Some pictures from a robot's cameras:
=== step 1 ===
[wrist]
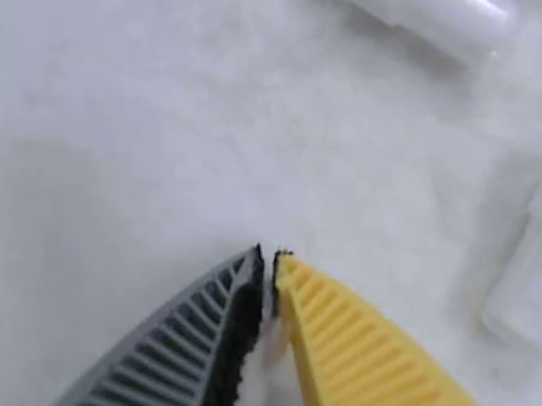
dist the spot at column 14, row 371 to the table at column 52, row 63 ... 9.0 cm
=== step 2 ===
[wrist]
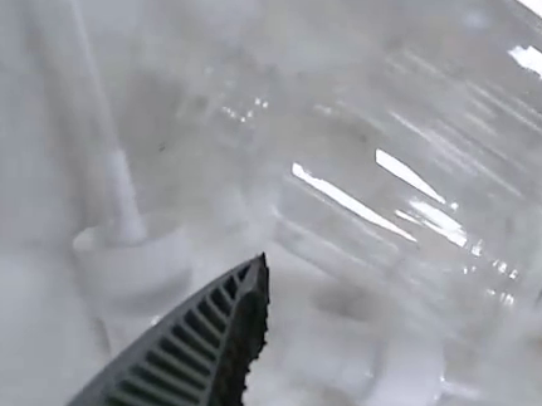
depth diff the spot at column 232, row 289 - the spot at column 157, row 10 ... -2.1 cm
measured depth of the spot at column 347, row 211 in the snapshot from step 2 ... 15.7 cm
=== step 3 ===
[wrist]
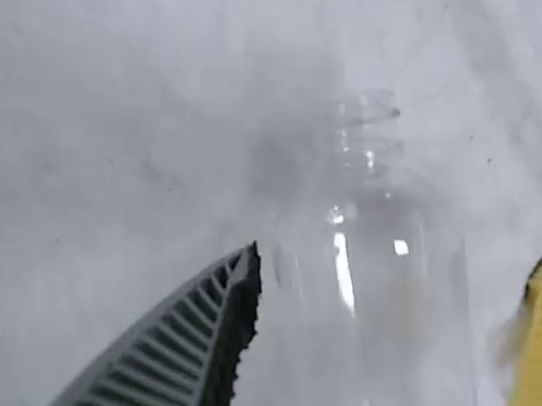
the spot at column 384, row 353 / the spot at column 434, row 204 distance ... 4.4 cm
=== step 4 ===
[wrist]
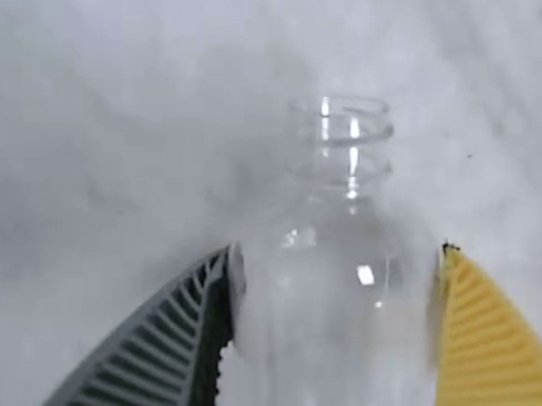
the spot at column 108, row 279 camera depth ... 14.4 cm
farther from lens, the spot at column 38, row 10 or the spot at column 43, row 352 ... the spot at column 43, row 352
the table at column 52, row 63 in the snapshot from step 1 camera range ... 17.1 cm
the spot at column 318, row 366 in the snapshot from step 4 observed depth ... 13.9 cm
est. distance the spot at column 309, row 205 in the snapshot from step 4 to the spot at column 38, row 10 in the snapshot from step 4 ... 7.2 cm
